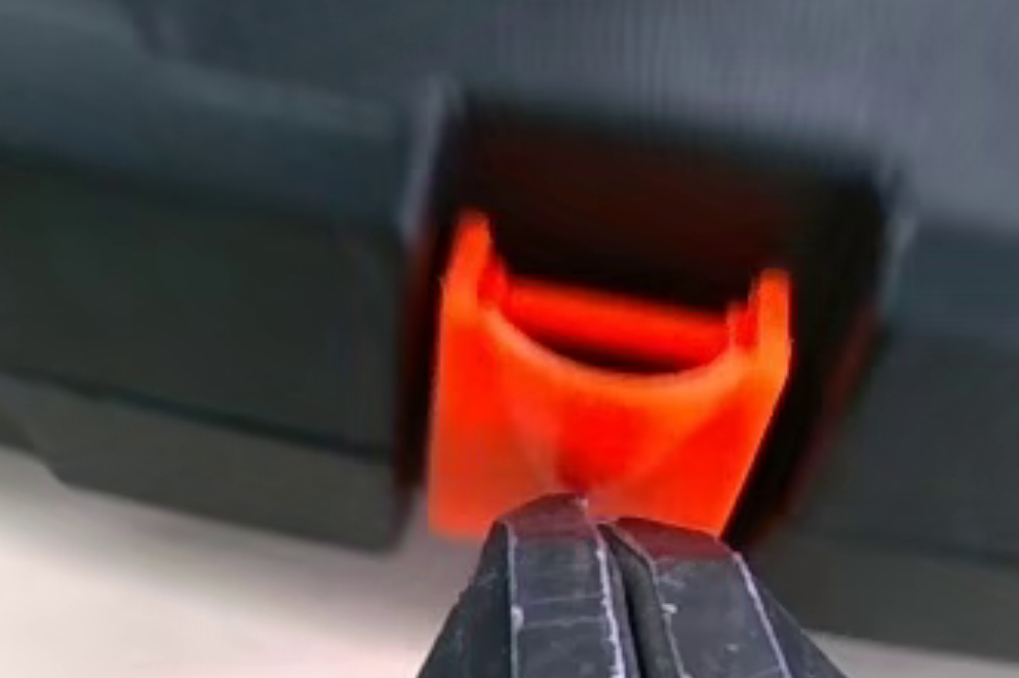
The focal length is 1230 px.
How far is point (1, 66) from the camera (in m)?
0.09
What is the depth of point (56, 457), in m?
0.13
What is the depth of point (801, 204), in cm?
9.5
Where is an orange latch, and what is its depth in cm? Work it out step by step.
Position in the image: (611, 411)
Edges: (431, 370), (777, 409)
Span in the image = √((777 - 431)² + (409 - 370)²) = 348 px
True span ≈ 2.7 cm
Depth = focal length · true span / span in the image = 1230 · 2.7 / 348 = 9.5 cm
